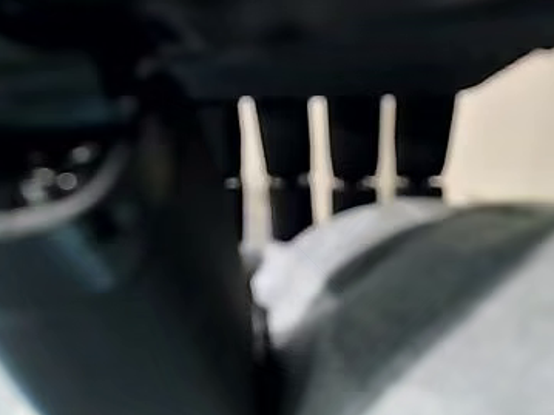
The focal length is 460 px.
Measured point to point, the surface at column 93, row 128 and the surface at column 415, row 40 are 5 cm apart.
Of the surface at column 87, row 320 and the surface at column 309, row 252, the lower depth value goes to the surface at column 87, row 320.
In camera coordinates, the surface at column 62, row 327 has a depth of 7 cm.
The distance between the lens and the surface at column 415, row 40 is 6 cm.
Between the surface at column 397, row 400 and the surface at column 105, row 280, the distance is 5 cm.
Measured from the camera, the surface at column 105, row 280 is 6 cm away.
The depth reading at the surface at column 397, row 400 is 8 cm.
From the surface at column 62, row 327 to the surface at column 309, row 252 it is 7 cm.
